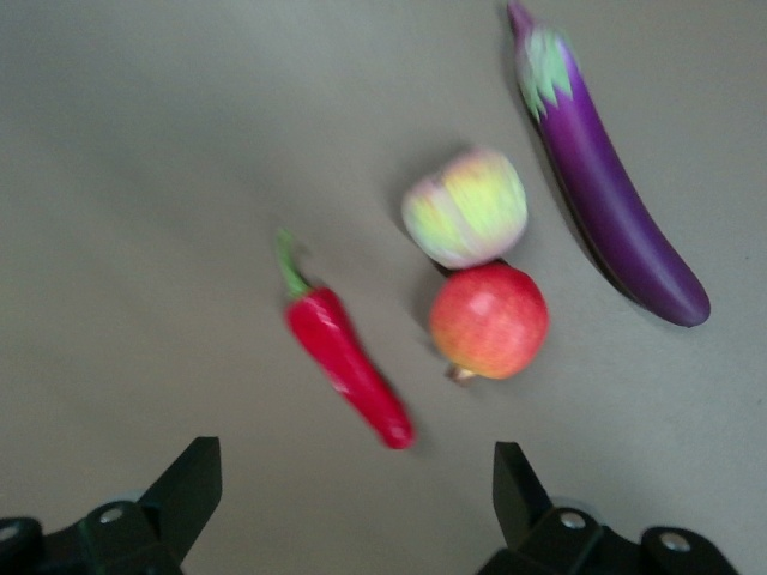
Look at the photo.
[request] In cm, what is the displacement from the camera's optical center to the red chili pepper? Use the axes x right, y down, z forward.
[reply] (-5.2, 1.6, 33.8)
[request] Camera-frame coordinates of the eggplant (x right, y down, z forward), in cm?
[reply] (17.2, -1.9, 31.0)
